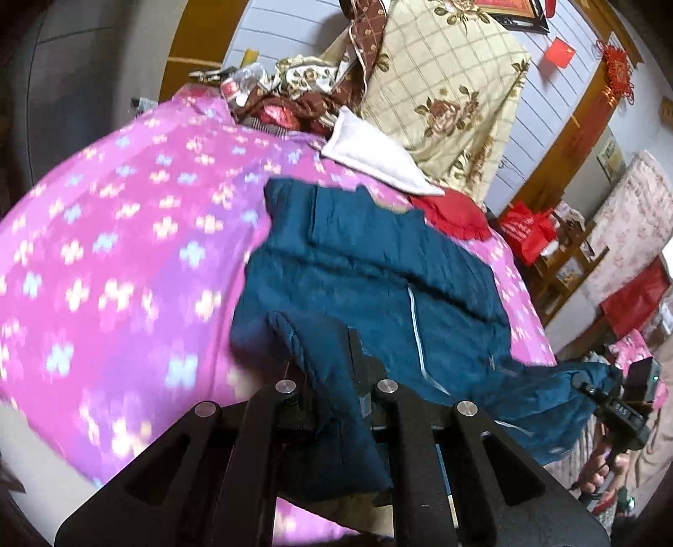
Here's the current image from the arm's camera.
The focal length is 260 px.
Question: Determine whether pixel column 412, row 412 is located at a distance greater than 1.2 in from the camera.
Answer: Yes.

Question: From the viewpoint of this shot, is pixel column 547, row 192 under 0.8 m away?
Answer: No.

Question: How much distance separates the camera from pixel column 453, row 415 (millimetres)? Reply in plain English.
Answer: Relative to the camera, pixel column 453, row 415 sits at a depth of 65 mm.

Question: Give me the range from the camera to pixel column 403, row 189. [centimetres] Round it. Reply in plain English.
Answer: The estimated depth of pixel column 403, row 189 from the camera is 80 cm.

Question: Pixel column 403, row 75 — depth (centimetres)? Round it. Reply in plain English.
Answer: The camera is separated from pixel column 403, row 75 by 82 cm.

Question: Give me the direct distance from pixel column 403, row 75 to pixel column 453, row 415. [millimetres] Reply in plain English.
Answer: Going straight from pixel column 403, row 75 to pixel column 453, row 415 covers 1183 mm.

